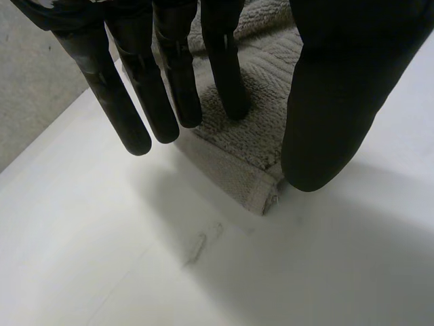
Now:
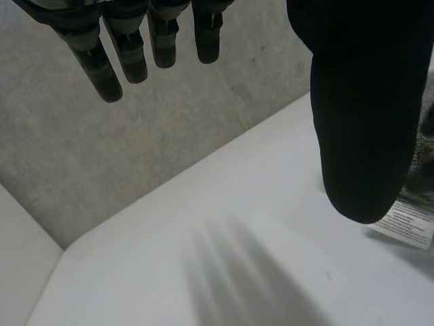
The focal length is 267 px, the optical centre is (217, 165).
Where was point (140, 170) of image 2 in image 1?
[32, 92]
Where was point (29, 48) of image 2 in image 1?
out of view
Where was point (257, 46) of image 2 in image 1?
out of view
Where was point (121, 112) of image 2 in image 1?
out of view
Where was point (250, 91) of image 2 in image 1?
out of view
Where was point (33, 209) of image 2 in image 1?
out of view
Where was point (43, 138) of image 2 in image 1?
out of view
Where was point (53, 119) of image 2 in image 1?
out of view
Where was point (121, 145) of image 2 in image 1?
out of view
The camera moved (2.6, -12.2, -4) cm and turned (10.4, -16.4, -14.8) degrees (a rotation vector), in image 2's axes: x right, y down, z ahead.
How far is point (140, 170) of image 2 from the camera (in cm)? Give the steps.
Same point in image 1: (32, 92)
Lens distortion: small
With the camera's turn undone = (32, 92) rotated by (-10.4, 16.4, 14.8) degrees = (147, 119)
Disparity in y = 119 − 170 = -51 px
Pixels from centre = 119 − 165 = -46 px
Depth = (focal length × move down − pixels from centre × move ahead) ÷ disparity = (267 × (-12.2) − (-46) × (-4)) ÷ (-51) = (-3257.4 − 184) ÷ (-51) = -3441.4 ÷ (-51) = 67.5 cm
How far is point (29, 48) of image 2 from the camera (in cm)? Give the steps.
Same point in image 1: out of view, so can't triangulate
Estimated depth ≈ 55.6 cm
